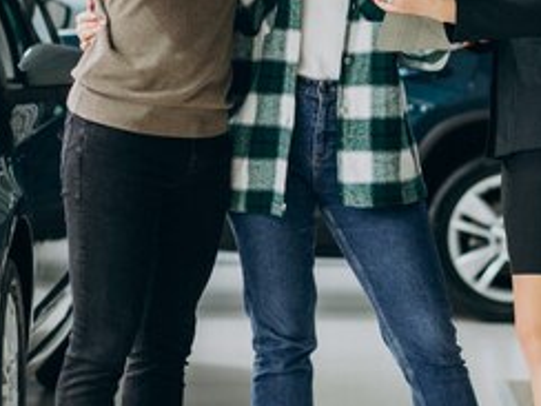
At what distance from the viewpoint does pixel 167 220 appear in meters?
4.49

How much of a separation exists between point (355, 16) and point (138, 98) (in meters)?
0.47

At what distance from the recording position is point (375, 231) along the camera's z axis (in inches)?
180

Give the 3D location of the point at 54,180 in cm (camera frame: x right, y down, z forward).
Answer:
(-56, -6, 597)

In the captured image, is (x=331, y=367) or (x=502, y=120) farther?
(x=331, y=367)

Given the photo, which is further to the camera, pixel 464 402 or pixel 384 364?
pixel 384 364

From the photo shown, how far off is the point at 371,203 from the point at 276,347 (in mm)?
368

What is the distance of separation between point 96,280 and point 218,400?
2.93 metres

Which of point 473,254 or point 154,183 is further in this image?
point 473,254

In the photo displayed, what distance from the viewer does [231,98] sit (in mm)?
4471

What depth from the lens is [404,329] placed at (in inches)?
182

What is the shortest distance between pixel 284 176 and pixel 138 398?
54 cm

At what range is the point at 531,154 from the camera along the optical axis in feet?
13.6

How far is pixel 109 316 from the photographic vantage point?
173 inches

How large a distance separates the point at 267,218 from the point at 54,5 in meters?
4.66

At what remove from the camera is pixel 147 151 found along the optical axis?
171 inches

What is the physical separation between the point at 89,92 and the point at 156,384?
2.04ft

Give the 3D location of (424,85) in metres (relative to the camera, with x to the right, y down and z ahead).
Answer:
(0.61, -0.47, 9.18)

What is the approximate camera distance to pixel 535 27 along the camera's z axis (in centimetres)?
405

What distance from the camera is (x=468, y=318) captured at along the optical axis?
949 centimetres

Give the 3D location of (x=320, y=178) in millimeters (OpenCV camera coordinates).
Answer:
(98, -48, 4515)
